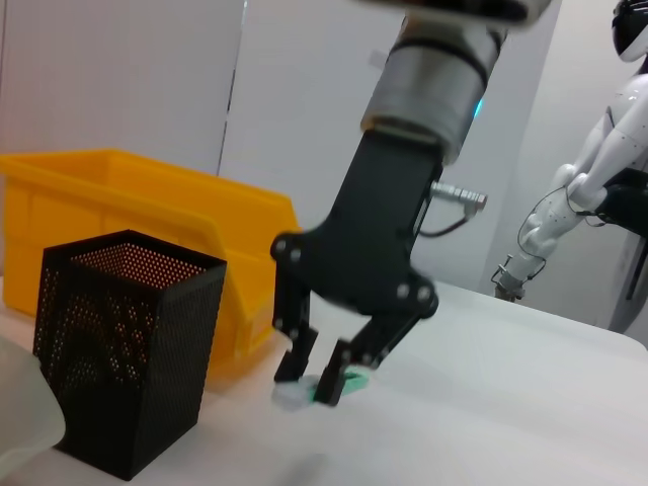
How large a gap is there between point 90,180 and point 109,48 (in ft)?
0.496

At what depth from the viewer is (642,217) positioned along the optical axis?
5.973ft

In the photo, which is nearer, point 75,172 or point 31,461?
point 31,461

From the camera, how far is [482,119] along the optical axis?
80.5 centimetres

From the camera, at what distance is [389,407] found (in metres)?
0.463

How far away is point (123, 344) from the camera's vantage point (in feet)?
1.026

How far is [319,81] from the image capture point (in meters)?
0.842

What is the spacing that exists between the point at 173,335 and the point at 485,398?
11.58 inches

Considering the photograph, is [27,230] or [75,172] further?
[75,172]

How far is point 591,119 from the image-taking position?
2256 millimetres

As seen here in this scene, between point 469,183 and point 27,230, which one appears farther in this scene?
point 469,183

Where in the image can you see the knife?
(354, 383)

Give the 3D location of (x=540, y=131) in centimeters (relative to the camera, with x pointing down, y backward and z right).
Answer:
(-42.6, -231.5, 83.2)

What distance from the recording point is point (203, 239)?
412 millimetres

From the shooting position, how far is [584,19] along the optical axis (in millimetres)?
2187

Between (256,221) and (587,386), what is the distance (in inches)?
13.55

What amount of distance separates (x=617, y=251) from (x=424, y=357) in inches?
78.69

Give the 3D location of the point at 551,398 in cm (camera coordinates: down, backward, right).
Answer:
(13.2, -53.8, 20.3)
